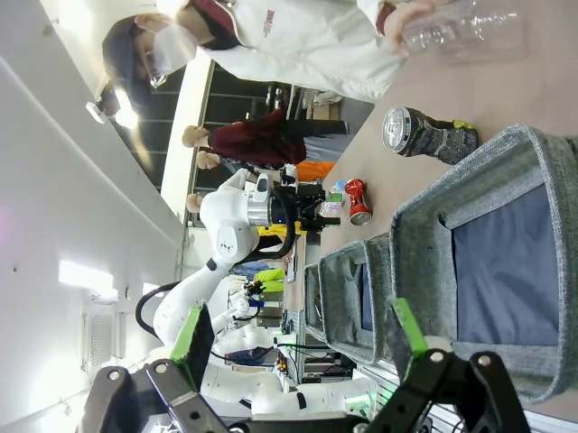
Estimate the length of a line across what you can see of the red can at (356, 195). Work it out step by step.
True size ~ 12.0 cm
Opposite edges: (354, 179), (362, 225)
Size in the image = sqrt((362 - 354)**2 + (225 - 179)**2) = 47 px
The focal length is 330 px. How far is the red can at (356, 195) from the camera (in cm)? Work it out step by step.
Depth = focal length * true size / size in the image = 330 * 12.0 / 47 = 84.3 cm
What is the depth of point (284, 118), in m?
2.453
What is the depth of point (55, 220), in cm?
200.2
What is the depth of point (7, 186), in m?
1.461
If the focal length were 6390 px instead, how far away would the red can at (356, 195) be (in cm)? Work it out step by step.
Depth = focal length * true size / size in the image = 6390 * 12.0 / 47 = 1631.5 cm
